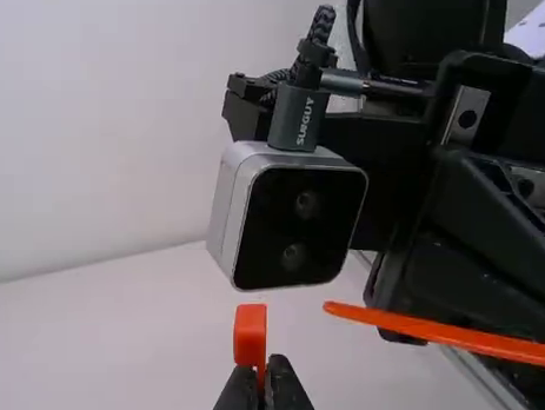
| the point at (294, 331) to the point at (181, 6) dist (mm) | 565 |
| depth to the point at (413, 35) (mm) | 211 |
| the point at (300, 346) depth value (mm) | 640 |
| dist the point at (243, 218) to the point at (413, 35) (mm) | 135 |
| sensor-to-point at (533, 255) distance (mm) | 110 |
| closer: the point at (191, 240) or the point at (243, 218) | point at (243, 218) |
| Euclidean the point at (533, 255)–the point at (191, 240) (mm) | 878 |
